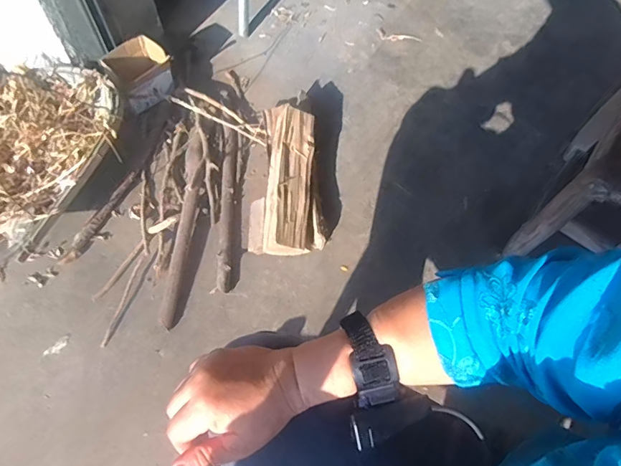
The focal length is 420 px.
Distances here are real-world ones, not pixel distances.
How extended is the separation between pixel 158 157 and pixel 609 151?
93.7 centimetres

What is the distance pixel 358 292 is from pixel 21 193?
73.3 cm

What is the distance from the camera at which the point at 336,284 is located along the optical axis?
0.881 meters

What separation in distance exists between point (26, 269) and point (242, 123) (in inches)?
23.03

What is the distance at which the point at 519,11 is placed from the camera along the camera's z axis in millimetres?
1416

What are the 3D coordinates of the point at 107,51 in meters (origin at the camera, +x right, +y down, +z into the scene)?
(-0.498, -0.445, 1.033)

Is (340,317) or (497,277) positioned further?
(340,317)

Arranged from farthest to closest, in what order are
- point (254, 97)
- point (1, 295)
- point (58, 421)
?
point (254, 97)
point (1, 295)
point (58, 421)

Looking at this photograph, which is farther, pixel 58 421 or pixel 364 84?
pixel 364 84

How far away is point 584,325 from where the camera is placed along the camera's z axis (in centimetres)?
24.6

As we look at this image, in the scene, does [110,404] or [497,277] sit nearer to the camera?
[497,277]

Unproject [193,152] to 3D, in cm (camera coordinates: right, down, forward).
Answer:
(-27.9, -19.2, 99.9)

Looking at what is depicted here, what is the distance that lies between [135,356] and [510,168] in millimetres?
964

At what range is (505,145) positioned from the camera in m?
1.097

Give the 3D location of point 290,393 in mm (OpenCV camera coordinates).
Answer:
(-16, 127, 334)

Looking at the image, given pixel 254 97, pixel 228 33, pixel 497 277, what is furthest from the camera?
pixel 228 33

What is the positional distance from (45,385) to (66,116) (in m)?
0.593

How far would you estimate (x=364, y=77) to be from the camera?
121.0 cm

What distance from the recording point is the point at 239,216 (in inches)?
37.35

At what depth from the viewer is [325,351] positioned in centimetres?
34.6

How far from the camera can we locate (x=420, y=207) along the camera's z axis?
0.991 metres

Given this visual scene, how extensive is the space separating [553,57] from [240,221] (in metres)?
1.098

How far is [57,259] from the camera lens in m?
0.897
